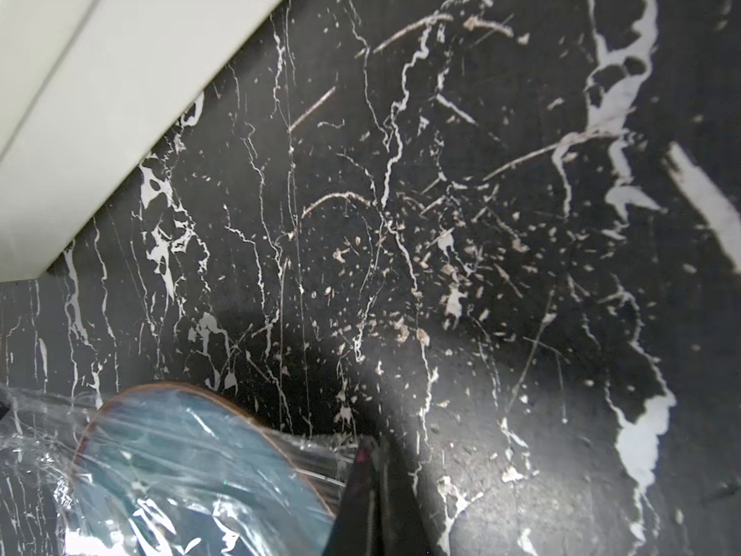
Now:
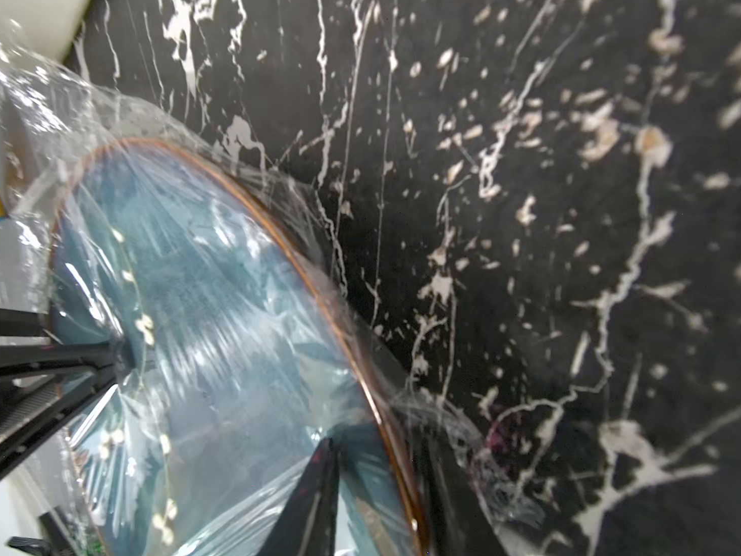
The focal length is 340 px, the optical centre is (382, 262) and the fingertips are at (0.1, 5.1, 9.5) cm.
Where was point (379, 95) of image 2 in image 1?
[296, 306]
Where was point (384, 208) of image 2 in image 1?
[307, 369]
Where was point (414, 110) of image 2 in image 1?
[316, 316]
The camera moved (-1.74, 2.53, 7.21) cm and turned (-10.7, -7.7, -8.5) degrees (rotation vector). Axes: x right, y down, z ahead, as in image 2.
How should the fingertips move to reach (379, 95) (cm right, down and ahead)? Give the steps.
Match in image 1: (296, 306)
Lens distortion: small, but non-square pixels can throw off triangulation
Depth by eye ~ 8.8 cm
Right of the camera ~ -0.1 cm
Down from the camera ~ -4.0 cm
From the fingertips = (right, down, depth) - fingertips = (-0.1, -4.0, 8.8) - (0.1, 5.1, 9.5) = (-0.2, -9.1, -0.7) cm
Would the fingertips close on that exact spot? no
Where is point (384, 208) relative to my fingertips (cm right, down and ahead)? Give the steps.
Match in image 1: (307, 369)
Lens distortion: small, but non-square pixels can throw off triangulation
Depth by eye ~ 9.2 cm
Right of the camera ~ 0.1 cm
Down from the camera ~ -1.3 cm
From the fingertips = (right, down, depth) - fingertips = (0.1, -1.3, 9.2) - (0.1, 5.1, 9.5) = (0.0, -6.4, -0.3) cm
Would the fingertips close on that exact spot? no
